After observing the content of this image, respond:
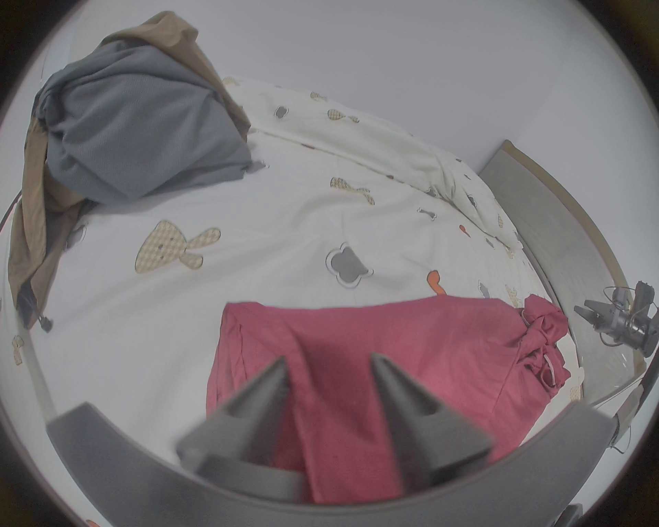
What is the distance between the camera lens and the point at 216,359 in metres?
0.099

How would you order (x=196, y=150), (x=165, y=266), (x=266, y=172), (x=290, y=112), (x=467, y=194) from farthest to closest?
(x=467, y=194), (x=290, y=112), (x=266, y=172), (x=196, y=150), (x=165, y=266)

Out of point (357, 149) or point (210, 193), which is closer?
point (210, 193)

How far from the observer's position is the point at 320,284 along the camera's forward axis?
0.525 feet

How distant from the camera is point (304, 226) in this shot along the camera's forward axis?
0.644 ft

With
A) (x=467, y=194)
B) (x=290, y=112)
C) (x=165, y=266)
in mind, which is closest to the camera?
(x=165, y=266)

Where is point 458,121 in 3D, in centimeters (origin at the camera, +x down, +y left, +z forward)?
(-78.1, -70.5, 66.9)

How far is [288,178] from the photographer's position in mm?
250

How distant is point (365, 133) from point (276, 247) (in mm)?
392

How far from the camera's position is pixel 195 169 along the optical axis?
0.174 meters

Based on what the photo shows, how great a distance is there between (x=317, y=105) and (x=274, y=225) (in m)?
0.430

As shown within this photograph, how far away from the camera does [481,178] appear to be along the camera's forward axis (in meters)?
0.909

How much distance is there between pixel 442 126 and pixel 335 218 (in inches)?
40.51

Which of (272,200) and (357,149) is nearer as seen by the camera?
(272,200)

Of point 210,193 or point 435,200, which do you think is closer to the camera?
point 210,193

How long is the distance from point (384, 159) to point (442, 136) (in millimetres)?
759

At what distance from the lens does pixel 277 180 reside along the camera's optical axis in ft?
0.779

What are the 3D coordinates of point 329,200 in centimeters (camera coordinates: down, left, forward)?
(-9.1, 0.0, 24.5)

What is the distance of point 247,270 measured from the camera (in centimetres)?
14.5

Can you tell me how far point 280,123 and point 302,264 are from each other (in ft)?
1.386

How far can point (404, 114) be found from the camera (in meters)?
0.669

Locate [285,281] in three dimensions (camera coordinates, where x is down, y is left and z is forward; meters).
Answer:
(0.014, 0.037, 0.151)

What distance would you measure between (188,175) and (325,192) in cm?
19.0
